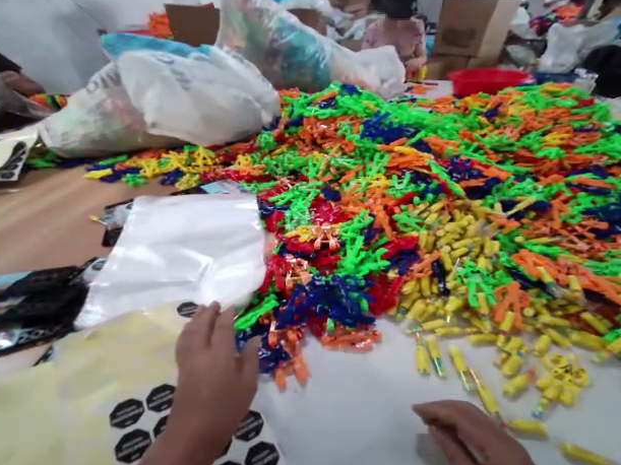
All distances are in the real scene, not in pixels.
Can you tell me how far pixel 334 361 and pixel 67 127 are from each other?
109.4 centimetres

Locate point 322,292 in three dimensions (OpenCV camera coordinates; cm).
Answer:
(1.8, 11.4, 47.4)

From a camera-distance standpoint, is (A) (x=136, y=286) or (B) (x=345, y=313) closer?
(B) (x=345, y=313)

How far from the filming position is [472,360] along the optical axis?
415 millimetres

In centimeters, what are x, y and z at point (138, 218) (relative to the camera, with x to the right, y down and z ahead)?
(-33.8, -3.9, 64.3)

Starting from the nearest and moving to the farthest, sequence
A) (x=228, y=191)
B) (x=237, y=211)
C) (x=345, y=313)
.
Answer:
(x=345, y=313) → (x=237, y=211) → (x=228, y=191)

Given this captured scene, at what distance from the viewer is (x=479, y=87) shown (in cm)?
155.4

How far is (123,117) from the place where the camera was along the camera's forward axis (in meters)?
0.897

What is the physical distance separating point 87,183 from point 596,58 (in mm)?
3959

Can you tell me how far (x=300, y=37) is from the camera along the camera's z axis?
4.150 feet

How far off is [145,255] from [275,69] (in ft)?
3.887

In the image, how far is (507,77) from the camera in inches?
62.62

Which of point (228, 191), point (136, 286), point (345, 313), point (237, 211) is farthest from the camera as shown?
point (228, 191)

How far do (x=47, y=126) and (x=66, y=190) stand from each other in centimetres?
31.8

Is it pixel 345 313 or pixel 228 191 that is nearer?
pixel 345 313

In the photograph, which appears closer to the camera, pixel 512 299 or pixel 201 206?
pixel 512 299

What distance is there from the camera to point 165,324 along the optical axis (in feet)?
1.415

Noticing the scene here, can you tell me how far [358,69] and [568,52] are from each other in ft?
10.893

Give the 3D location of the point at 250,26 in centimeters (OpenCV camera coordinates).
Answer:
(-22.9, -104.0, 116.2)

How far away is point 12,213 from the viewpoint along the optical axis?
749 mm

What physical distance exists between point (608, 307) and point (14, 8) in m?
3.337

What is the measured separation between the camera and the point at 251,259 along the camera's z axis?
1.762 ft

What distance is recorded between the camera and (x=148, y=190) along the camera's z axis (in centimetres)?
82.5
